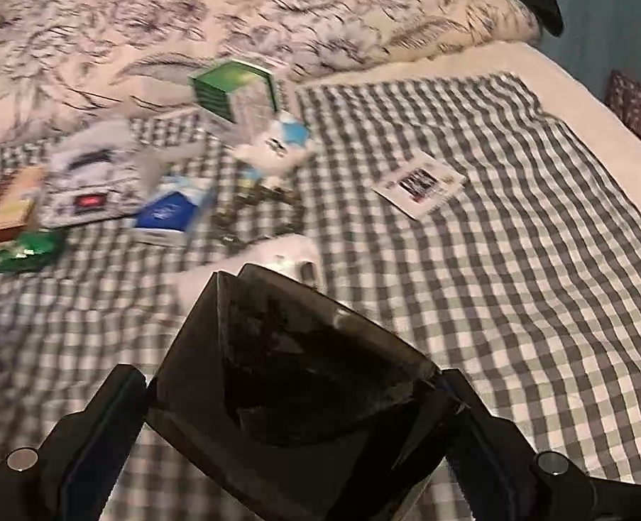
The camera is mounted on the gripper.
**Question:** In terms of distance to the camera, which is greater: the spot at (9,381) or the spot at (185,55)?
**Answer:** The spot at (185,55)

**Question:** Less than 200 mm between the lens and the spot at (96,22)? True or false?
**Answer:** False

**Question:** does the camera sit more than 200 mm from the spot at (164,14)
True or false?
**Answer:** True

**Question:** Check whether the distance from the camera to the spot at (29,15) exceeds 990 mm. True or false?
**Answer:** False

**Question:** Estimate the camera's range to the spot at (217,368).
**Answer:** 105 mm

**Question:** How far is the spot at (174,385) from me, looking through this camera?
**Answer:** 107 mm

